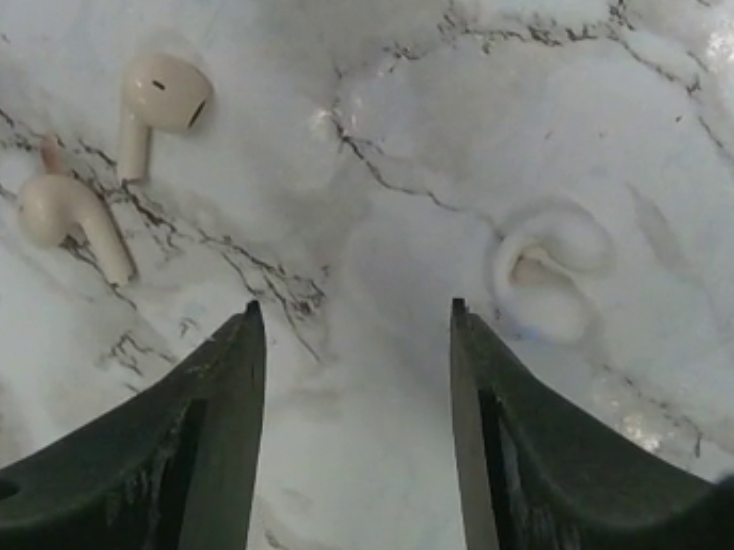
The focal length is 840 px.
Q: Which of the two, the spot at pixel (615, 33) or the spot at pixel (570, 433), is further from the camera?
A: spot at pixel (615, 33)
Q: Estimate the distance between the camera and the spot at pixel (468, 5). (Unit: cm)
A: 16.5
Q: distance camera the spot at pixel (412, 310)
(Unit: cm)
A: 18.8
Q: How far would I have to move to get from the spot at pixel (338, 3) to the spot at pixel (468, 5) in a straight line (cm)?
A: 2.7
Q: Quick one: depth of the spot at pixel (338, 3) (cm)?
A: 17.0
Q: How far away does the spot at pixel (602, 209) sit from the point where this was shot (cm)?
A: 17.3
